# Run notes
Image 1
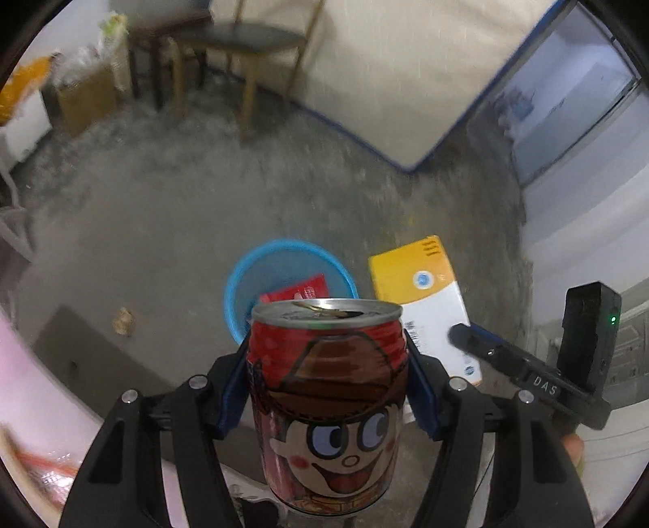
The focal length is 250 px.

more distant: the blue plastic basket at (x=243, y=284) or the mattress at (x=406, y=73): mattress
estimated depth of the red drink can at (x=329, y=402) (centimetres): 6.9
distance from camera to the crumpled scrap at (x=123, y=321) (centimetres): 47.4
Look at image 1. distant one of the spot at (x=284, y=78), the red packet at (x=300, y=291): spot at (x=284, y=78)
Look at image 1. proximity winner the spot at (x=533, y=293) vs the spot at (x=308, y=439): spot at (x=308, y=439)
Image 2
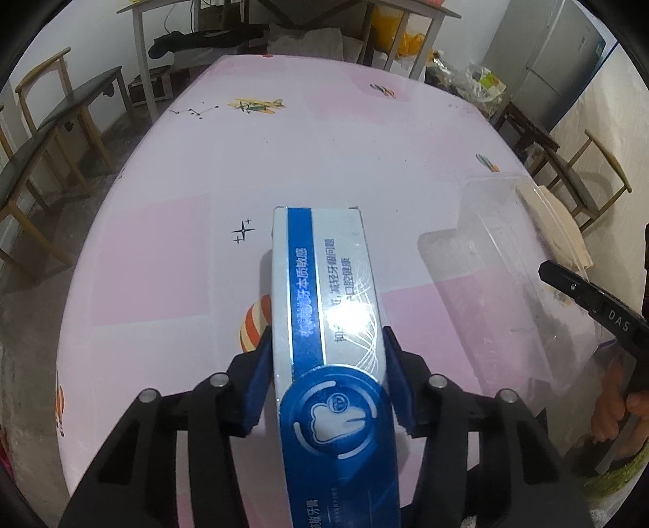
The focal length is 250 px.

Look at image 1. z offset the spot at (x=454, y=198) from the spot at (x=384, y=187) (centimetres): 16.5
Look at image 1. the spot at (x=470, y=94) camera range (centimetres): 62.7
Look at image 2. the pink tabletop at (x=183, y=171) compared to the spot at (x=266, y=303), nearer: spot at (x=266, y=303)
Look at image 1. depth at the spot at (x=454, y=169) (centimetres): 125.7
